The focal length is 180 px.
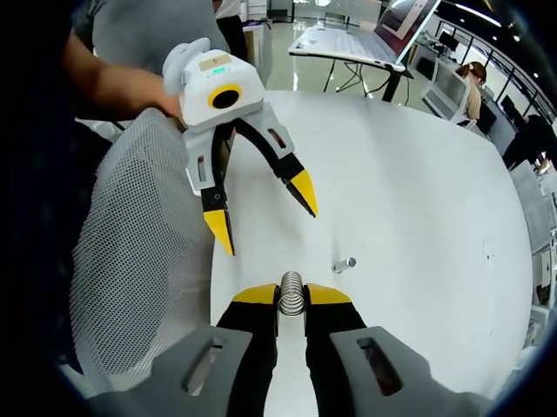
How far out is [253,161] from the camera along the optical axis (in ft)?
1.03

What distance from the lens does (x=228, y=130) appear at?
175mm

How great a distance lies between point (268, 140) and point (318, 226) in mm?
145

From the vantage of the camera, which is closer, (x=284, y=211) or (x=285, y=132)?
(x=285, y=132)

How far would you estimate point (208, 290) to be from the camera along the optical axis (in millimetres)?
234

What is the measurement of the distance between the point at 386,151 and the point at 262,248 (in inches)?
12.26

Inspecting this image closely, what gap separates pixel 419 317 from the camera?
191 millimetres

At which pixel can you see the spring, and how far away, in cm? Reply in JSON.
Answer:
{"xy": [293, 291], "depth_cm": 11.2}

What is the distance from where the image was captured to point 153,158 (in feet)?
0.60

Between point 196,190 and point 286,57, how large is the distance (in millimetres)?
2781

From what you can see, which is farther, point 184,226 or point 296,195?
point 184,226

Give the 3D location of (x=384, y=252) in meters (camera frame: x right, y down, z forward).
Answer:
(0.148, 0.072, 0.243)

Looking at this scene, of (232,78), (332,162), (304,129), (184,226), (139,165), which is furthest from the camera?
(304,129)

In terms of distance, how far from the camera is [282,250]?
0.25 meters

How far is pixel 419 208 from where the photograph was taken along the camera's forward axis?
27.7 cm

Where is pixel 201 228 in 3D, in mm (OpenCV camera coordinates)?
(-134, 38, 269)

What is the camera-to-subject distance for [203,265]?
25.0cm

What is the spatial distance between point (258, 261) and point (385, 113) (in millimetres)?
480
